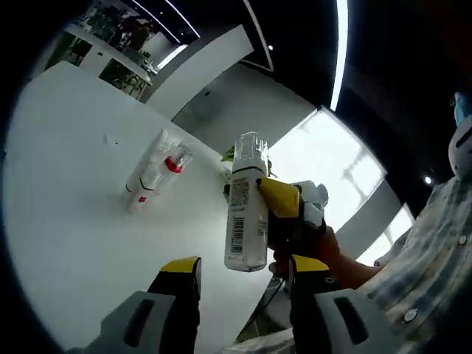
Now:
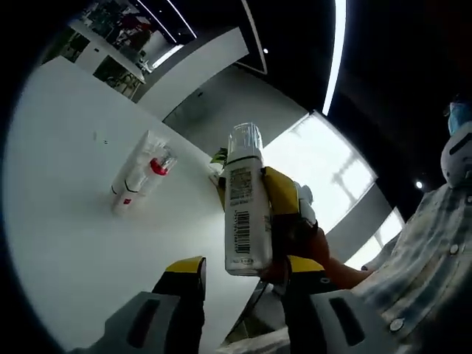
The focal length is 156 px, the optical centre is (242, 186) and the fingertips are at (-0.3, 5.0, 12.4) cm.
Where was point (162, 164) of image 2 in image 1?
[177, 162]
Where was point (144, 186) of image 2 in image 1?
[160, 185]
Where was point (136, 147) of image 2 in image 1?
[150, 147]
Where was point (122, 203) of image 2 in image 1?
[136, 201]
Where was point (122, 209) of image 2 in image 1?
[136, 207]
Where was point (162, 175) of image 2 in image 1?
[177, 173]
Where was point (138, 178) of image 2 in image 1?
[153, 176]
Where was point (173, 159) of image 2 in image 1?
[188, 157]
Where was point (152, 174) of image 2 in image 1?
[167, 172]
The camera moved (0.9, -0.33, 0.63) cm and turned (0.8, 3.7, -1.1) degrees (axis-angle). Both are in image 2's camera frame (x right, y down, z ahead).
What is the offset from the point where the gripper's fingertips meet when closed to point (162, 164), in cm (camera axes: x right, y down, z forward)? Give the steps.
Same point in image 1: (177, 162)
Lens distortion: small
Without the rotation = (177, 162) rotated by (-0.8, -3.7, 1.1) degrees = (165, 162)
Disparity in x = 165 - 162 = 3 px, too small to triangulate
Estimated depth: about 28.1 cm
Right of the camera: about -16.1 cm
Down from the camera: about -4.6 cm
From the fingertips = (right, down, depth) - fingertips = (-16.1, -4.6, 28.1) - (-0.3, 5.0, 12.4) = (-15.8, -9.6, 15.7) cm
Is that point where the fingertips would close? no
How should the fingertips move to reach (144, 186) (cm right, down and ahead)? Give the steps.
Same point in image 1: (160, 185)
Lens distortion: too large to triangulate
Estimated depth: about 27.9 cm
Right of the camera: about -20.4 cm
Down from the camera: about 0.0 cm
From the fingertips = (right, down, depth) - fingertips = (-20.4, 0.0, 27.9) - (-0.3, 5.0, 12.4) = (-20.1, -5.0, 15.5) cm
Is that point where the fingertips would close? no
